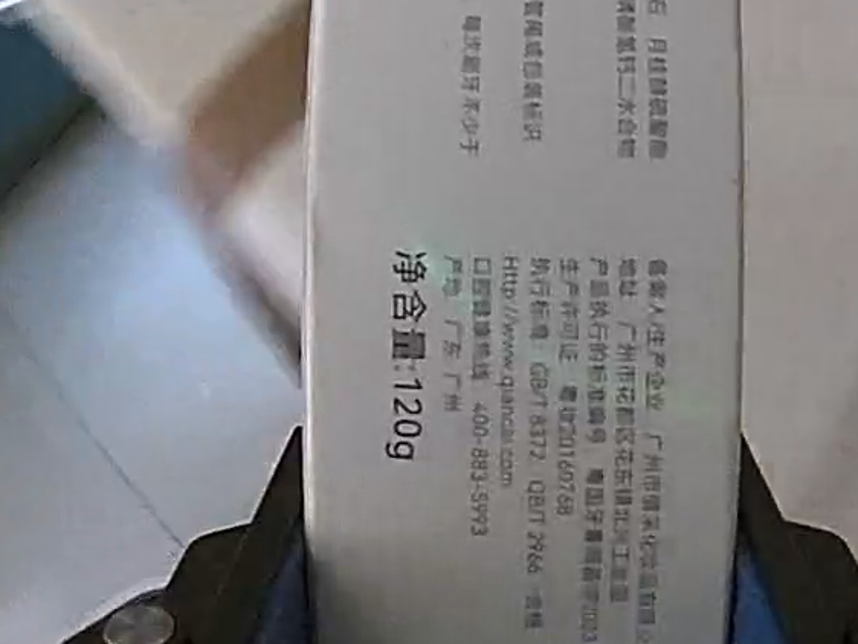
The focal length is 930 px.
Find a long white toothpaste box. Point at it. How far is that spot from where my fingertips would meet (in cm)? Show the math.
Where the fingertips would meet: at (505, 436), depth ≈ 13.1 cm
Long white toothpaste box: at (522, 147), depth ≈ 9.7 cm
Ahead = object depth − fingertip depth = 9.7 − 13.1 = -3.4 cm
Right of the fingertips ≈ 0.2 cm
Down from the fingertips ≈ -4.0 cm
Total distance = √(ahead² + right² + down²) = √((-3.4)² + 0.2² + (-4.0)²) = 5.3 cm
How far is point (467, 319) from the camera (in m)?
0.096
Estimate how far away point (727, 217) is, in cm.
9.6
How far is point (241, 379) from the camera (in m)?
1.088
